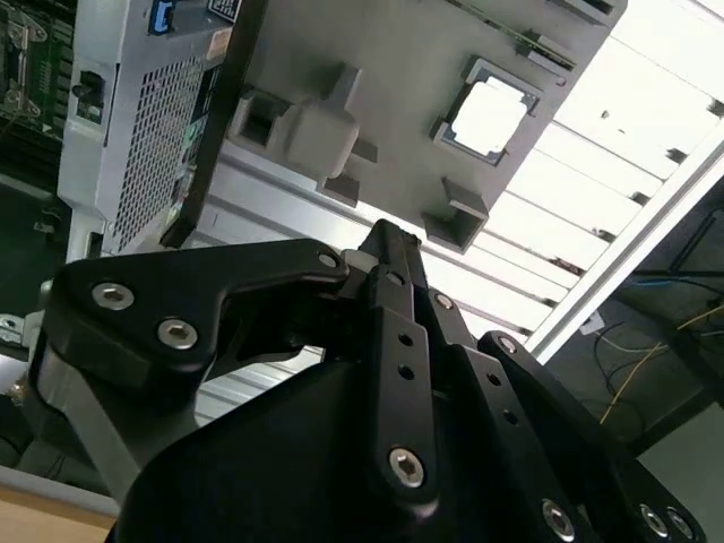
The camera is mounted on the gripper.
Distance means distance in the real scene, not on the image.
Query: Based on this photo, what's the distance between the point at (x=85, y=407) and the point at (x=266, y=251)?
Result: 2 inches.
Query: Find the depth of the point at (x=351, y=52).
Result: 12 inches.
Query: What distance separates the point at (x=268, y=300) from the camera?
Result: 4 inches.
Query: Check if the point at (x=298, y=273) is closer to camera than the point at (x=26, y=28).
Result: Yes.
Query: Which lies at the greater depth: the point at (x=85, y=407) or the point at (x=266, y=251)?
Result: The point at (x=266, y=251).
